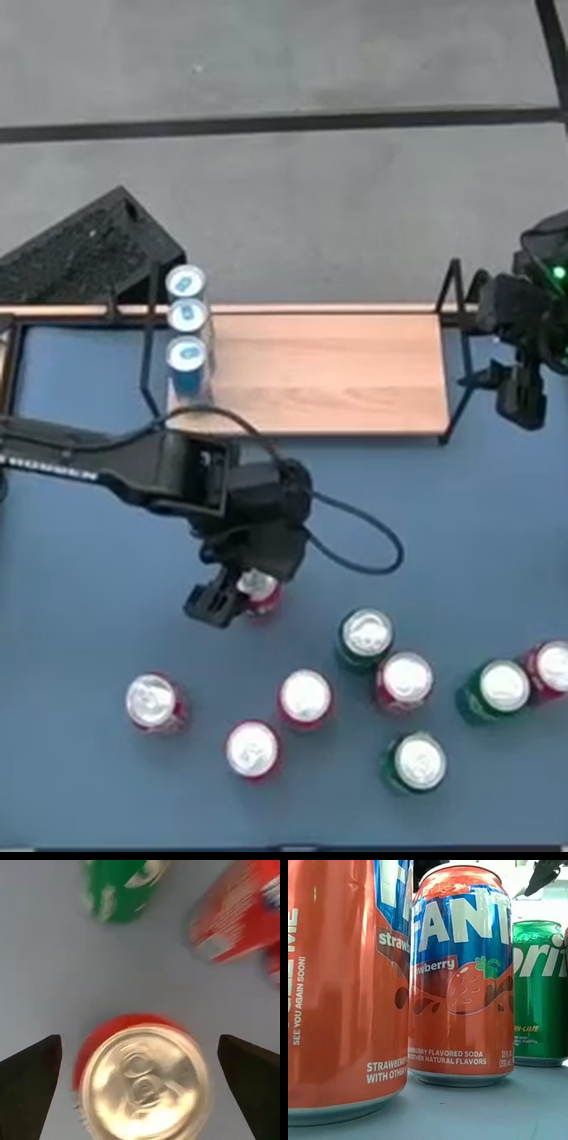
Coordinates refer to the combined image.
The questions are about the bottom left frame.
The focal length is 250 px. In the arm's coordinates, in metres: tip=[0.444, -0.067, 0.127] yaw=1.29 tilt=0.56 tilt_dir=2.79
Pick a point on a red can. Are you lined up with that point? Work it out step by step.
Red can: at (143, 1082)
Going straight down, the gripper lands at: (140, 1046)
Gap right in the image ≈ 0.000 m
Gap up in the image ≈ -0.016 m
Image right, in the arm's axes = (cos(yaw), sin(yaw)) = (cos(1.29), sin(1.29)) = (0.277, 0.961)
Image up, in the arm's axes = (-sin(yaw), cos(yaw)) = (-0.961, 0.277)
Move = gap right * image right + gap up * image up = 0.000 * (0.277, 0.961) + (-0.016) * (-0.961, 0.277) = (0.015, -0.004) m
Target = tip + move = (0.444, -0.067) + (0.015, -0.004) = (0.459, -0.071) m
Length of the move = sqrt(0.015^2 + (-0.004)^2) = 0.016 m
Lined up (within 0.02 m)? 0.016 < 0.02, so yes
